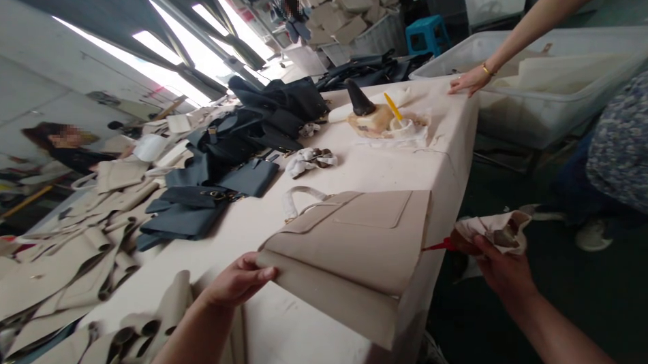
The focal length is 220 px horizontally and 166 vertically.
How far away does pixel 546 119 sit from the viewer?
0.620 m

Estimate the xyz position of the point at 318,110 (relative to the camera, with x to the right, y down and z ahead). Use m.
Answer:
(-0.023, -0.440, 0.977)

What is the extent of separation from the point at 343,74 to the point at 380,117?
0.850 metres

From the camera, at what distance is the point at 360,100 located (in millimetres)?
587

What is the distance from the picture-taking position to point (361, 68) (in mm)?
1177

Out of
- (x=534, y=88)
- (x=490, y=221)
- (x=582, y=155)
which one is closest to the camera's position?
(x=490, y=221)

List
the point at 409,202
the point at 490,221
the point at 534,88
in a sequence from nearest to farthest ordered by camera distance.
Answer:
the point at 490,221 < the point at 409,202 < the point at 534,88

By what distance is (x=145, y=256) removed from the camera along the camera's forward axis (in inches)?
37.29

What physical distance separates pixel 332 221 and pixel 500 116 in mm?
969

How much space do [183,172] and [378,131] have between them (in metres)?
0.909

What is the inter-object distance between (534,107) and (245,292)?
101.3cm

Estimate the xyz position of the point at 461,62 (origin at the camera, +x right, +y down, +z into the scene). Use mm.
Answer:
(727, -849, 973)

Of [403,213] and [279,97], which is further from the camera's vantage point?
[279,97]

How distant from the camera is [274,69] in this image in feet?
19.897

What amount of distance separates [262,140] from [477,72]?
0.742 metres

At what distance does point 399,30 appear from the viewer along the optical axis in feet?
8.129

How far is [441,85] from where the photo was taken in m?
0.736

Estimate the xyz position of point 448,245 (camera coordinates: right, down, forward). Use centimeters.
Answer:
(22.5, 15.2, 37.6)

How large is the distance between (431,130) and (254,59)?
8.084 meters

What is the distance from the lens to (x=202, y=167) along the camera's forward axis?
3.334ft

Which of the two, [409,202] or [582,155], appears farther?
[582,155]

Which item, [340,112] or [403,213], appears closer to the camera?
[403,213]

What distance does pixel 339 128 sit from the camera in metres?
0.840
